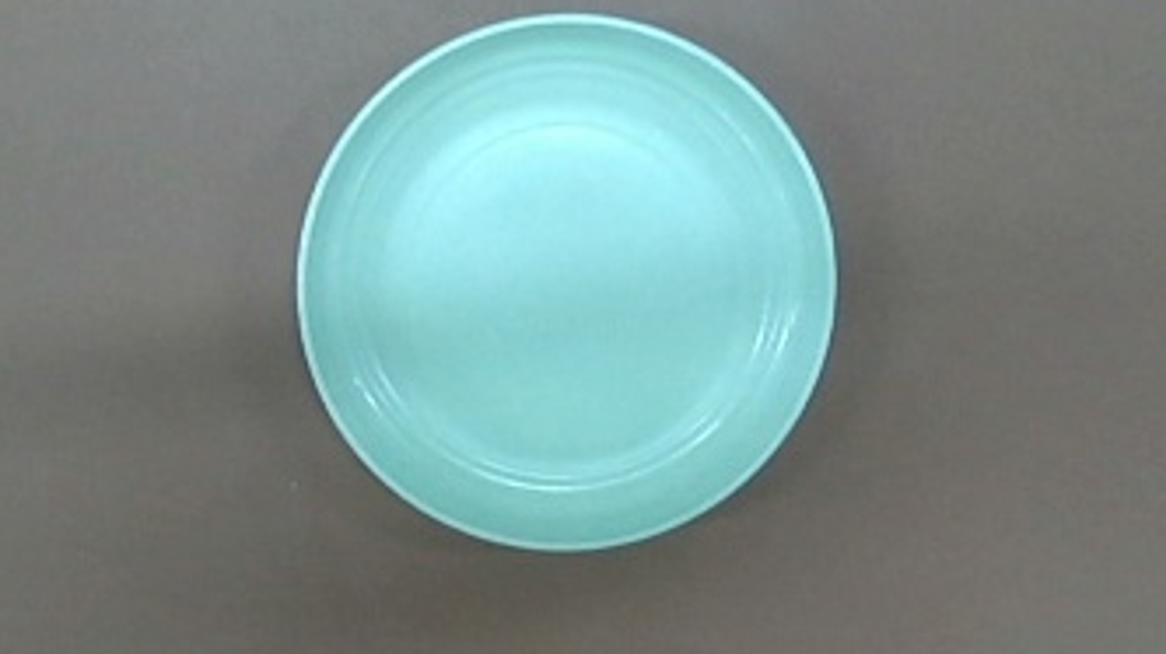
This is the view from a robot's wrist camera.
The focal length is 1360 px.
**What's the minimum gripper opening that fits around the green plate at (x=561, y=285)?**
roughly 0.196 metres

